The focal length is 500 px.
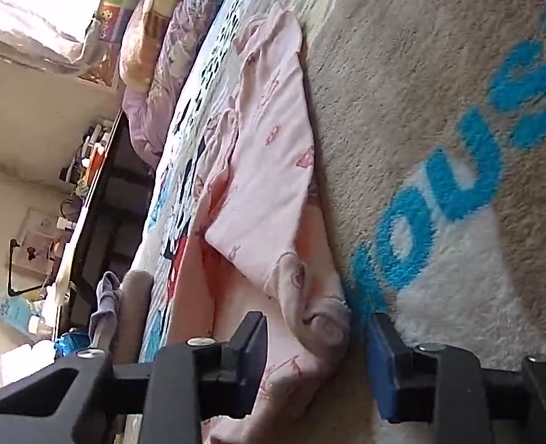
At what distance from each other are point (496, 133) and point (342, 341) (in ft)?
0.236

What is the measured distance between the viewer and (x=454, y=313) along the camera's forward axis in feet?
0.386

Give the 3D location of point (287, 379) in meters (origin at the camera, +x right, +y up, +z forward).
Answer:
(0.004, -0.049, 0.152)

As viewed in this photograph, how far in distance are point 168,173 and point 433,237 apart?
0.940m

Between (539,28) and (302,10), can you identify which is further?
(302,10)

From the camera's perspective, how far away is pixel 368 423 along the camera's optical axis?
0.138 m

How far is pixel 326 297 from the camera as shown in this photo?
0.505ft

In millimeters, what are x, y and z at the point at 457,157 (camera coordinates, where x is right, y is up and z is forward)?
(51, 18, 132)

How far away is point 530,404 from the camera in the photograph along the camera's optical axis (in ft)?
0.232

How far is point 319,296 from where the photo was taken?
156 mm

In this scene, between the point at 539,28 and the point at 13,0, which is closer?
the point at 539,28

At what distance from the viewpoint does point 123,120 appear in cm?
214.1

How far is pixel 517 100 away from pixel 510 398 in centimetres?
7.4

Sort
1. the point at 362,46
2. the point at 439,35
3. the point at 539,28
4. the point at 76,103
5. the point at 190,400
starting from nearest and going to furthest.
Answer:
the point at 190,400
the point at 539,28
the point at 439,35
the point at 362,46
the point at 76,103

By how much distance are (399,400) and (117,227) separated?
2.531 meters

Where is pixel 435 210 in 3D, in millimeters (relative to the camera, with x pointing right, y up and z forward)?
(45, 3, 136)

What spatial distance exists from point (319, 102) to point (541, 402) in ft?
0.666

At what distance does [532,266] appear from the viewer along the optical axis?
98 mm

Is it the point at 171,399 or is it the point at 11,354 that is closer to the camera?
the point at 171,399

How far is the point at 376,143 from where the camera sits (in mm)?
180

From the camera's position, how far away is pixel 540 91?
0.344ft

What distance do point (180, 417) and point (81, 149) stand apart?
2.224 metres

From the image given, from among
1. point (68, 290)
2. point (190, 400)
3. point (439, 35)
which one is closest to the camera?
point (190, 400)
